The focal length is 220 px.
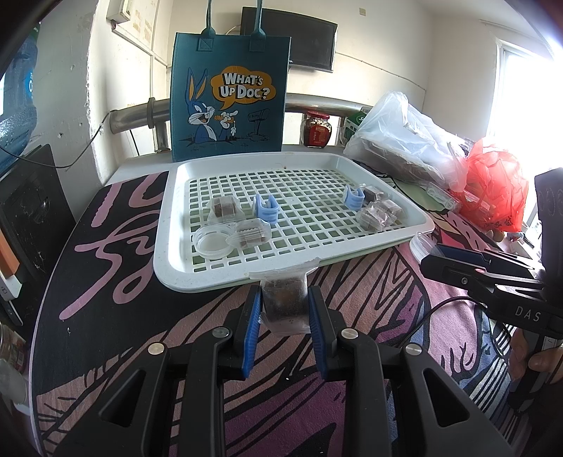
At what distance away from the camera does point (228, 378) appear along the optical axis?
66 millimetres

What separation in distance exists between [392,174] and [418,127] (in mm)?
133

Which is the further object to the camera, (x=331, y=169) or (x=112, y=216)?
(x=331, y=169)

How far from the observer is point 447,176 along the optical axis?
36.8cm

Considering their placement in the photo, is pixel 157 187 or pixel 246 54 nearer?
pixel 157 187

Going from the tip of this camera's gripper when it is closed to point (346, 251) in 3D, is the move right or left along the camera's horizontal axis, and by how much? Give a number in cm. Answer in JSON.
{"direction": "right", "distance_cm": 5.2}

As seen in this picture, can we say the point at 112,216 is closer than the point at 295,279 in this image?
No

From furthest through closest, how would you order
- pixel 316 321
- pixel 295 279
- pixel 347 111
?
pixel 347 111 > pixel 295 279 > pixel 316 321

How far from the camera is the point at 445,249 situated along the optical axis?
15.6cm

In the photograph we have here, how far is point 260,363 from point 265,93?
485 mm

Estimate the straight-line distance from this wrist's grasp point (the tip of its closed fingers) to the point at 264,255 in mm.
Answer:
70

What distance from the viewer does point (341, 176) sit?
0.375m

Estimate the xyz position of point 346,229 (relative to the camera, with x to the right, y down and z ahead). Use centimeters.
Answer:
(7.3, -0.8, 24.1)

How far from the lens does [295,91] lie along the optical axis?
4.630 feet

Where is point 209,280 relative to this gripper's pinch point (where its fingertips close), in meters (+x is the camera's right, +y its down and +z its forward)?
(-0.049, -0.005, 0.007)

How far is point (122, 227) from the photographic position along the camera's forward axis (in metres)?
0.219

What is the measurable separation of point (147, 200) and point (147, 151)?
1.841ft

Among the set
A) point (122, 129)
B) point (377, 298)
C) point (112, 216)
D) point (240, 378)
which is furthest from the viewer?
point (122, 129)

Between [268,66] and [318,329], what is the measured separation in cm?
49.4

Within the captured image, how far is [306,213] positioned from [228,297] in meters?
0.140

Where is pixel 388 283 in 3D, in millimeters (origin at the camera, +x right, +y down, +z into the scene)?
(106, 48, 196)

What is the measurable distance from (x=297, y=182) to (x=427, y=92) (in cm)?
262.9

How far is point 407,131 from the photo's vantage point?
0.382 m

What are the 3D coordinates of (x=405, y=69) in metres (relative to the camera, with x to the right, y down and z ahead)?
(1.271, -1.721, 1.456)

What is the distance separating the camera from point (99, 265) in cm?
16.9

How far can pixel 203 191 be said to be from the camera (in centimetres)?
28.3

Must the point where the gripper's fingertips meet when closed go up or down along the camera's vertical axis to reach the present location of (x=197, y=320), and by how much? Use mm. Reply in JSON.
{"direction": "down", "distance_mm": 30}
